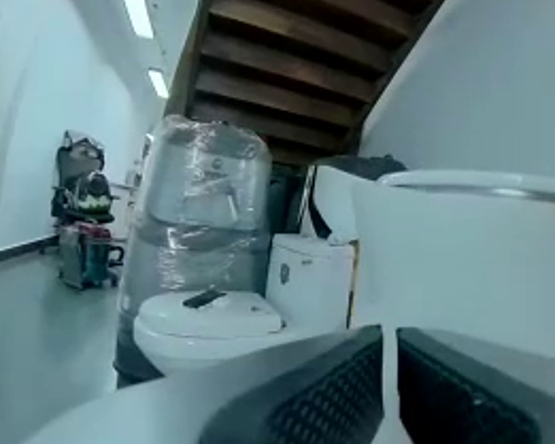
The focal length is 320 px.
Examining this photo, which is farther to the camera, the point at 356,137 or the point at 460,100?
the point at 356,137

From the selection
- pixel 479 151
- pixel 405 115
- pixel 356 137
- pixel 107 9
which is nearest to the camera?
pixel 479 151

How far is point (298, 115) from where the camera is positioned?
2.33 m

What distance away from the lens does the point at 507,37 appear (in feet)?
3.51

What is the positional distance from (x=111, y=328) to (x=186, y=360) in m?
1.25

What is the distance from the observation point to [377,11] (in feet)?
5.16

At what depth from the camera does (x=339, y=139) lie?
255.7 centimetres

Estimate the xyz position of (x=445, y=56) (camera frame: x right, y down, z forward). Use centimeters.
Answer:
(94.6, -98.0, 153.8)

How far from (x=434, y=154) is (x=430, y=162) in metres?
0.06

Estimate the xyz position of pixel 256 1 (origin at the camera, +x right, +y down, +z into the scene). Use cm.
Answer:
(-19.7, -126.3, 165.7)

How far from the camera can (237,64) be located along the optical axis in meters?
1.98

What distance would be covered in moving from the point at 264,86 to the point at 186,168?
113.4 cm

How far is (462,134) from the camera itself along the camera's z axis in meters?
1.37

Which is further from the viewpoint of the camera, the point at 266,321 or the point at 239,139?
the point at 239,139

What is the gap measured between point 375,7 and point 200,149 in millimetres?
1294

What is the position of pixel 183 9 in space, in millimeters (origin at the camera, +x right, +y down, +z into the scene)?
(-1064, -2052, 2909)

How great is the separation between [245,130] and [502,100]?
1185mm

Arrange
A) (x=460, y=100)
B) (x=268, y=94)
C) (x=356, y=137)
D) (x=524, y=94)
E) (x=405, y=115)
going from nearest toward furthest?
(x=524, y=94)
(x=460, y=100)
(x=405, y=115)
(x=268, y=94)
(x=356, y=137)

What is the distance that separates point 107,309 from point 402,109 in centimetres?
243.0

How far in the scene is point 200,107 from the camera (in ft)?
7.60

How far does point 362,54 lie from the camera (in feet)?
6.00

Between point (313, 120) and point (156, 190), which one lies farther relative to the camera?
point (313, 120)

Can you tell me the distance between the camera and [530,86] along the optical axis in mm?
959
